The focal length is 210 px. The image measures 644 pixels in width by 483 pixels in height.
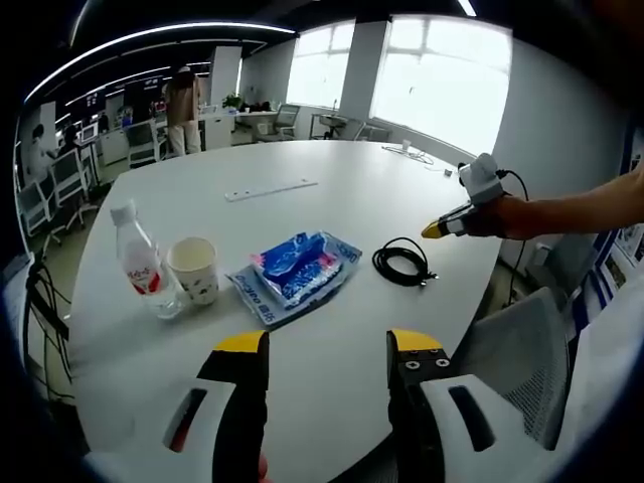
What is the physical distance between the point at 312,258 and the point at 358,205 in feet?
0.952

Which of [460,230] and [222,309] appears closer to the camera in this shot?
[222,309]

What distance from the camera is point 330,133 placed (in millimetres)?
2884

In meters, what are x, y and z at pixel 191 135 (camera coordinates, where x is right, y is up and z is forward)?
(-1.700, 1.303, 2.008)

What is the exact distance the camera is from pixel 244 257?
35.8cm

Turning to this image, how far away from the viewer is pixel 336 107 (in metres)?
2.979

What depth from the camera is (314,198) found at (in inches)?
22.73

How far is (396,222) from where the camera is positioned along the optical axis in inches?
21.27

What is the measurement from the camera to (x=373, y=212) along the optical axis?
1.847 ft

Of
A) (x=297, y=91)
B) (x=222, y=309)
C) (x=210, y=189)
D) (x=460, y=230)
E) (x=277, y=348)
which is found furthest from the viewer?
(x=297, y=91)

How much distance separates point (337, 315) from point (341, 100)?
11.209ft

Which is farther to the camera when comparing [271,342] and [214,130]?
[214,130]

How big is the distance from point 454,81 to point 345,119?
1673 mm

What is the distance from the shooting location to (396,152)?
1396 millimetres

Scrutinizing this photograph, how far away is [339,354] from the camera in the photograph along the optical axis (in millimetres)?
244

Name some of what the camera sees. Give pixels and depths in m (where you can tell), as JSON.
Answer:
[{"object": "white table", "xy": [332, 201], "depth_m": 0.577}, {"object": "paper cup", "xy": [195, 269]}, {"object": "water bottle", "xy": [141, 264]}, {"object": "coiled black cable", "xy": [404, 261]}]

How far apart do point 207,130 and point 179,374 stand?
10.408 ft

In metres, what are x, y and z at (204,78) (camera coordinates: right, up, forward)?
(-3.322, 4.325, 3.735)
